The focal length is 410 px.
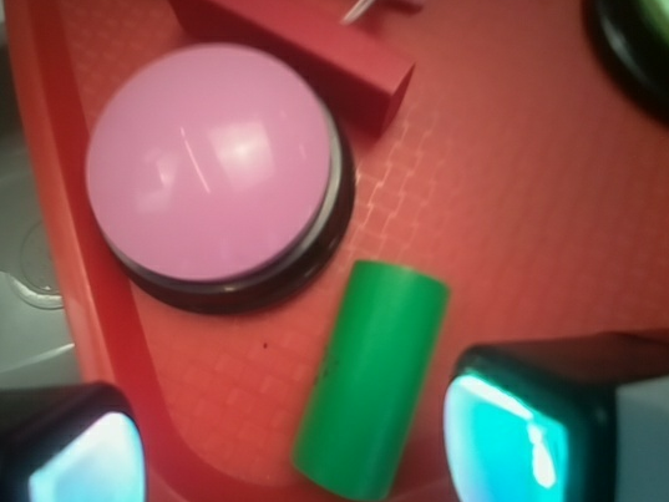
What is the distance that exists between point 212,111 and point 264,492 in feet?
0.382

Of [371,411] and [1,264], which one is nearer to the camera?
[371,411]

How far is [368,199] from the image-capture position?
14.4 cm

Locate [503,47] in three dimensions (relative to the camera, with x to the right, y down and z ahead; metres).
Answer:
(0.064, -0.076, 0.156)

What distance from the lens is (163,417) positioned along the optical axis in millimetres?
127

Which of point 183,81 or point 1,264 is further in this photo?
point 1,264

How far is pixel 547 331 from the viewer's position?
0.138 meters

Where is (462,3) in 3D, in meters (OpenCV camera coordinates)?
(0.050, -0.096, 0.159)

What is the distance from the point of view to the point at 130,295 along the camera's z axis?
0.133m

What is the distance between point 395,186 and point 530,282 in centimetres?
5.5

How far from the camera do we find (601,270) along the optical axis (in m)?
0.142

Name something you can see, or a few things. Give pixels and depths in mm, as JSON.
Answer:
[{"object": "pink button", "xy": [209, 160], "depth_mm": 108}, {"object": "small green cylinder", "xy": [373, 379], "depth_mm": 109}, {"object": "red block", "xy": [282, 30], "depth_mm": 124}]

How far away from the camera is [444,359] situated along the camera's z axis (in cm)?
13.6

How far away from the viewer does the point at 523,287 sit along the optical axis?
5.53 inches

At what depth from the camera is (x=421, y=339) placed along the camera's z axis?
0.112 metres

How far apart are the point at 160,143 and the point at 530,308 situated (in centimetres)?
12.6

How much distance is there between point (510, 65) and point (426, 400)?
12.4 centimetres
